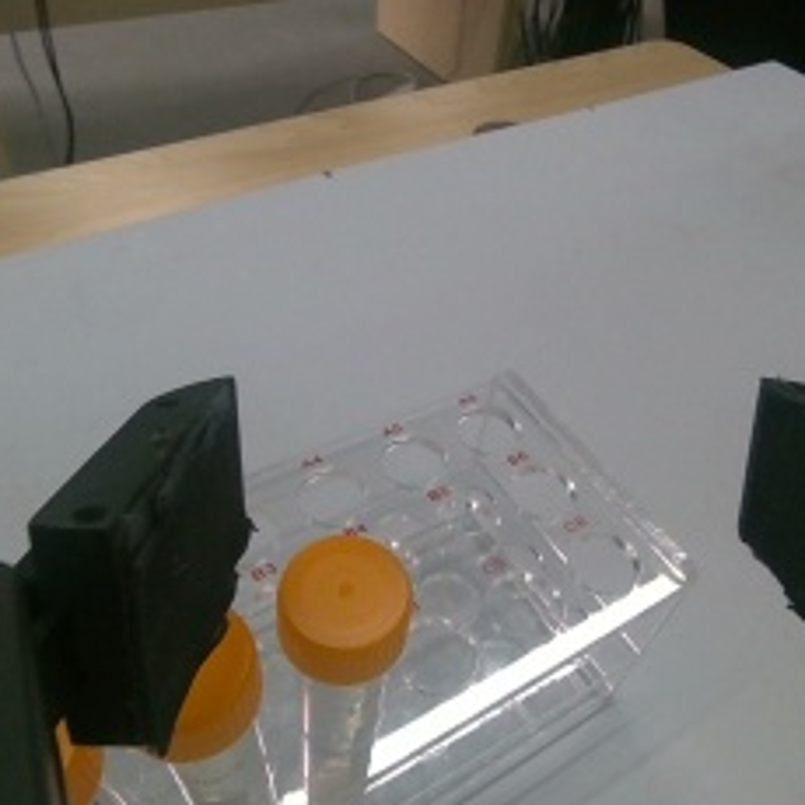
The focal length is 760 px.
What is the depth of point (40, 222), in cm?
40.5
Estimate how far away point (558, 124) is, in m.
0.489
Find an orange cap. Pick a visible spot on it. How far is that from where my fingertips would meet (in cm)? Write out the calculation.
Where the fingertips would meet: at (484, 430), depth ≈ 11.2 cm
Orange cap: at (348, 582), depth ≈ 11.6 cm
Forward = object depth − fingertip depth = 11.6 − 11.2 = 0.4 cm
Right of the fingertips ≈ -2.0 cm
Down from the fingertips ≈ 2.3 cm
Total distance = √(forward² + right² + down²) = √(0.4² + (-2.0)² + 2.3²) = 3.1 cm
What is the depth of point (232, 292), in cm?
34.7
